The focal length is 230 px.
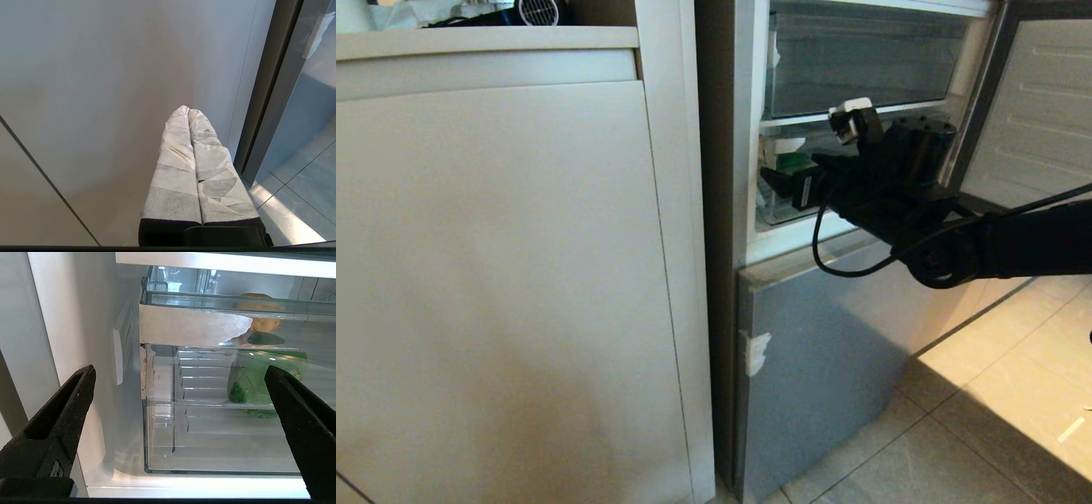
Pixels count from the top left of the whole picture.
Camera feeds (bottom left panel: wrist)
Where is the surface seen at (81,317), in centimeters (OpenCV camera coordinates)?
(-4.2, -2.9, 10.9)

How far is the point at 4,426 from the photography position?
183 millimetres

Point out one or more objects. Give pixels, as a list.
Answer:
- clear plastic fridge drawer [218, 434]
- lumpy tan potato [262, 323]

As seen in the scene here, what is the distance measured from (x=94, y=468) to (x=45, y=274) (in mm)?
149

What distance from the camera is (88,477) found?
0.188m

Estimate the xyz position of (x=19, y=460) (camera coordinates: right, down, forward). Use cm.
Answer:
(-4.4, 2.5, 6.5)

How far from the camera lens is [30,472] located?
63 millimetres

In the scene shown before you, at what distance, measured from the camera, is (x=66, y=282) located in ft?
0.322

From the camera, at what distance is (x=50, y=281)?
0.097 metres

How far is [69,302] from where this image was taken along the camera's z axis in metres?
0.102

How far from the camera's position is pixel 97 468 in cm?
18.6

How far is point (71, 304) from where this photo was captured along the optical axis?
10.3cm

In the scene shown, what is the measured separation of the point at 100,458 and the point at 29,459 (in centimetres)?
12.6
